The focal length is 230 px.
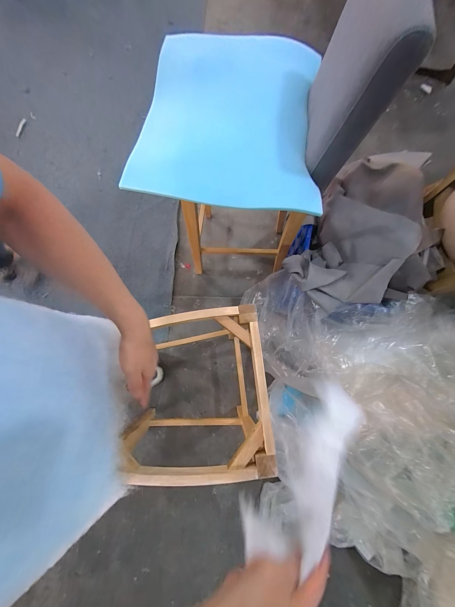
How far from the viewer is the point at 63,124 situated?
1.576 metres

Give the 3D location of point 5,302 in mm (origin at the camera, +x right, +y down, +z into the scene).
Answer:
(-274, 0, 281)

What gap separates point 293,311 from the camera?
0.914 m

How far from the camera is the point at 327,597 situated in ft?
3.067

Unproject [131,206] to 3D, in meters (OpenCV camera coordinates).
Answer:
(-0.583, -0.582, 1.407)

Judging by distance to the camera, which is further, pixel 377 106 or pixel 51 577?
pixel 51 577

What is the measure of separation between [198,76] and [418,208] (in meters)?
0.850

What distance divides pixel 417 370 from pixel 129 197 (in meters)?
1.663

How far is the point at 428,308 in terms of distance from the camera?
2.779 feet

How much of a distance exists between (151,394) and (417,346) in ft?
3.805

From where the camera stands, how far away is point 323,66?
0.651m

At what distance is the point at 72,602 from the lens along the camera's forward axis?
0.873 m

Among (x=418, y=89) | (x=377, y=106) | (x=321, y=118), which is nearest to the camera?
(x=377, y=106)

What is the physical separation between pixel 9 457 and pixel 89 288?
22.7cm

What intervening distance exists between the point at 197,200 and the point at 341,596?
5.365 ft

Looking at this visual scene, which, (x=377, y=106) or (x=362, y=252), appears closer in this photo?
(x=377, y=106)

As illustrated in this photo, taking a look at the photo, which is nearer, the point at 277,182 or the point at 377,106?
the point at 377,106

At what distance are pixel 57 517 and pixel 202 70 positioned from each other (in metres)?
1.122

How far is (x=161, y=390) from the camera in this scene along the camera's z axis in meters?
1.126

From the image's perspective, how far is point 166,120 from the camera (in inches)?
26.62

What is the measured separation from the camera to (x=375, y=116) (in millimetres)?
481

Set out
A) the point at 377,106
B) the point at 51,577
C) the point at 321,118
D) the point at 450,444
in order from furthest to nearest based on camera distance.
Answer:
the point at 51,577, the point at 450,444, the point at 321,118, the point at 377,106

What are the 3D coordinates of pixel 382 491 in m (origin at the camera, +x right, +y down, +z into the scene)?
(0.522, 0.634, 0.752)
